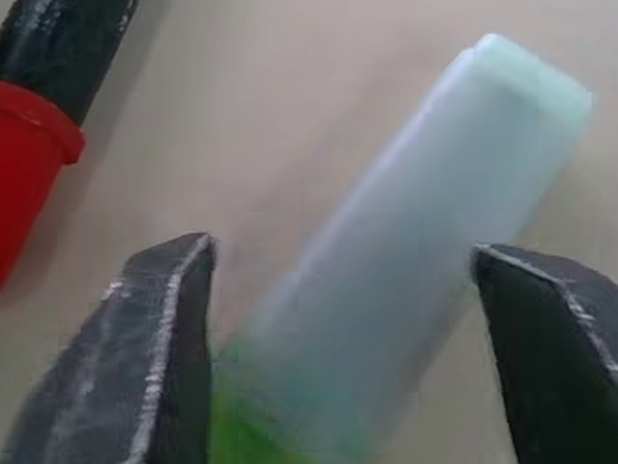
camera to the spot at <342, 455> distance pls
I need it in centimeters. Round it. about 9 cm
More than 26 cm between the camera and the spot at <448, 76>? no
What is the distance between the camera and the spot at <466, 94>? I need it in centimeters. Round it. about 11 cm
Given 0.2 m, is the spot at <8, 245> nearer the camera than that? yes
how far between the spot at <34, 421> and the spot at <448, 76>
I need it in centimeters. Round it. about 8 cm
